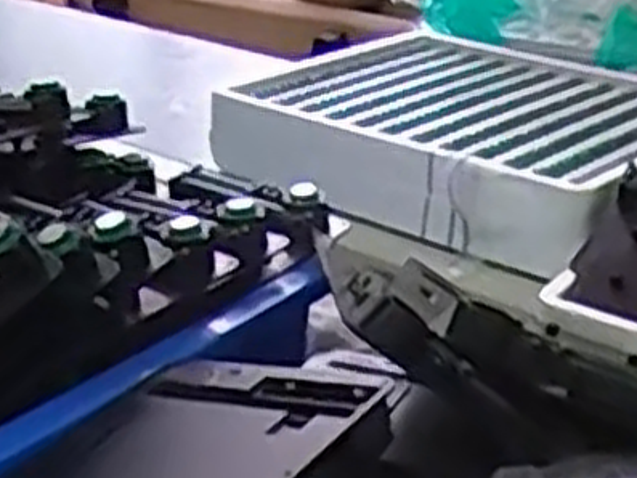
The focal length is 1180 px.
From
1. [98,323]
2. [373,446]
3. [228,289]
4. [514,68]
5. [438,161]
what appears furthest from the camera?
[514,68]

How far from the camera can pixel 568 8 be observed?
2.374 metres

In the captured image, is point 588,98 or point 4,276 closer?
point 4,276

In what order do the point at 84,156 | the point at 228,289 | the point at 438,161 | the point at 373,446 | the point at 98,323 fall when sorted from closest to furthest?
the point at 373,446, the point at 98,323, the point at 228,289, the point at 84,156, the point at 438,161

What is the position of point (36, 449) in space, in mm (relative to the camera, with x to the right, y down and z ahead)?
(-104, 78, 430)

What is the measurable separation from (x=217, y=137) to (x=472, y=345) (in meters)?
0.459

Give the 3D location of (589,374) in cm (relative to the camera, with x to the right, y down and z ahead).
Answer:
(11.4, 5.7, 51.1)

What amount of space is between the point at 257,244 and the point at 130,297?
0.102 metres

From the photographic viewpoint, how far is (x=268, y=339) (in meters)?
0.578

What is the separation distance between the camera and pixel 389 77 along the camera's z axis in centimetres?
101.2

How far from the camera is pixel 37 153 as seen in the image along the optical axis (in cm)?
61.8

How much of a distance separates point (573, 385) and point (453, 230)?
29.8cm

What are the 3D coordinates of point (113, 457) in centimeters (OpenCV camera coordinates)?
(-7.4, 7.9, 42.3)

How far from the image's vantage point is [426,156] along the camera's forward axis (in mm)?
797

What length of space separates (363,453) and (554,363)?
0.405 feet

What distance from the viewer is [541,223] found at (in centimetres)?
76.1

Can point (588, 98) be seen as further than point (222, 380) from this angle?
Yes

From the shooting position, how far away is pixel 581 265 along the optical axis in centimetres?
69.4

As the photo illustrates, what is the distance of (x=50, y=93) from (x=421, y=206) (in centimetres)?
29.0

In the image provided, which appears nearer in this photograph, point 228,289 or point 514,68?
point 228,289

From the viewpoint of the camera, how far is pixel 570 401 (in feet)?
1.682

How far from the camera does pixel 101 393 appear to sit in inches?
18.37

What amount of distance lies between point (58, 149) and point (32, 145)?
0.020 m
